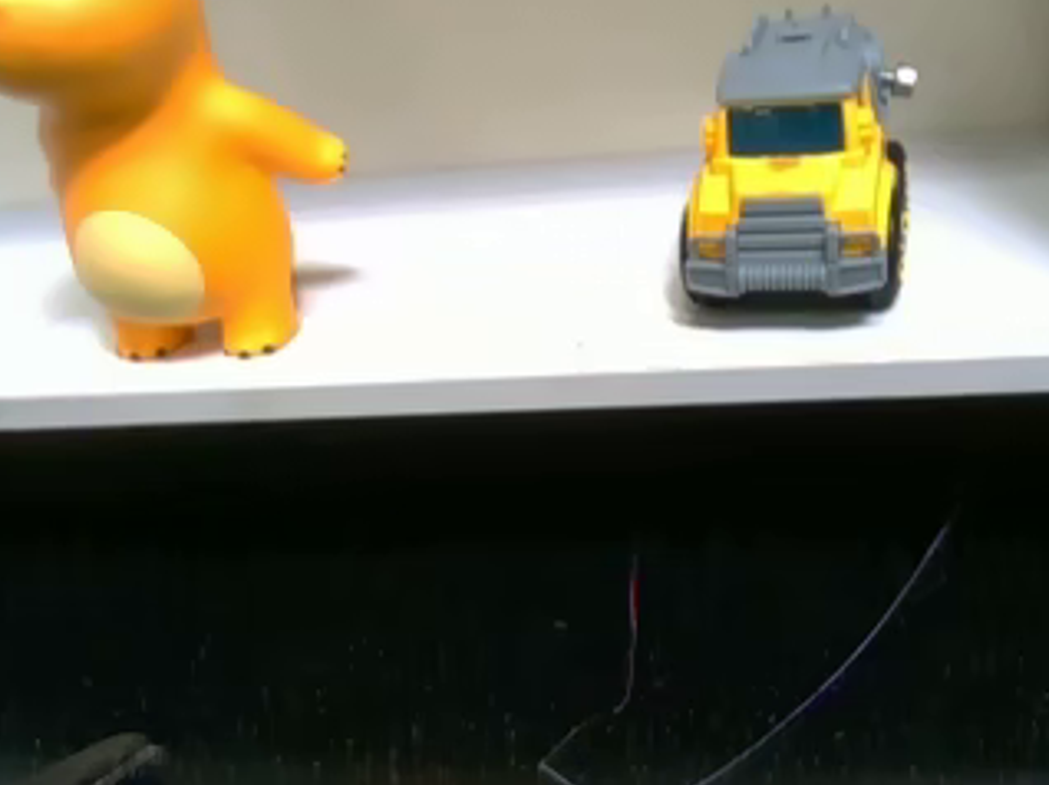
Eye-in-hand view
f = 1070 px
The yellow toy truck near <796, 222> is where the orange animal toy near <70, 21> has to end up. Which way does it move, left or right?
Right
if the fingers only open to 30 millimeters, is the yellow toy truck near <796, 222> too wide for them?
Yes
The direction from the orange animal toy near <70, 21> to the yellow toy truck near <796, 222> in the image: down or up?
Down
